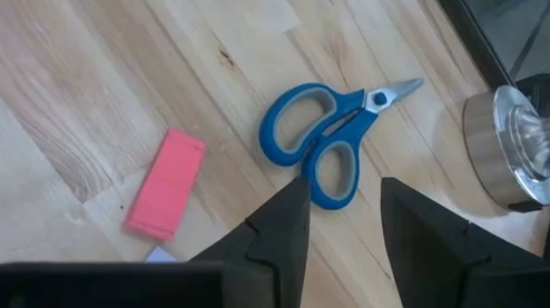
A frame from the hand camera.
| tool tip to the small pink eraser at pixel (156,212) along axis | 35 millimetres |
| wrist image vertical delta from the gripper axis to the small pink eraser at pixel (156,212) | down: 32 millimetres |
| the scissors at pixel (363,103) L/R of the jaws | right |
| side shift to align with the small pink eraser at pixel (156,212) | left: 77 millimetres |
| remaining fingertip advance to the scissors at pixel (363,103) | 152 millimetres |
